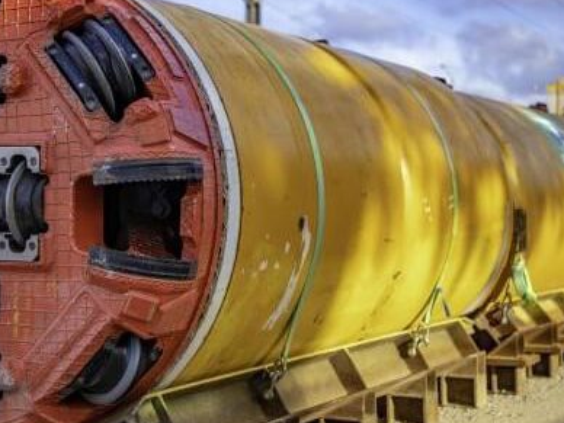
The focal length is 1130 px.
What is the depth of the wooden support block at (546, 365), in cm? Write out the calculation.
Opposite edges: (533, 366), (560, 366)
Physical size ≈ 24.4 cm
Size in the image = 560 − 533 = 27 px
Distance from the camera = focal length × physical size / size in the image = 1130 × 24.4 / 27 = 1021.2 cm
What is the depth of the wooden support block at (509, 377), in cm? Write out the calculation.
Opposite edges: (487, 379), (526, 379)
Physical size ≈ 32.1 cm
Size in the image = 526 − 487 = 39 px
Distance from the camera = focal length × physical size / size in the image = 1130 × 32.1 / 39 = 930.1 cm
